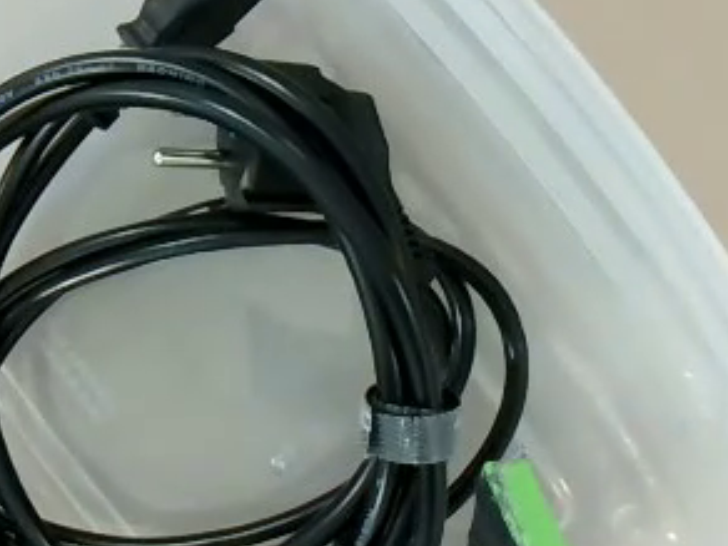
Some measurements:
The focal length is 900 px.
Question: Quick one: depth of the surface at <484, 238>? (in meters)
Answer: approximately 0.251 meters

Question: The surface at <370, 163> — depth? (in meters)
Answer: approximately 0.192 meters

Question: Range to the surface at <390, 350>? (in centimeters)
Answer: approximately 19.4 centimeters

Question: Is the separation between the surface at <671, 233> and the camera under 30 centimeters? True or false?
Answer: true

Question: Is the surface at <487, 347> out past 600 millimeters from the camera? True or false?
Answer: false

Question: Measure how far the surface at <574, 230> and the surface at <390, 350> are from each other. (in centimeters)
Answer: approximately 8.2 centimeters

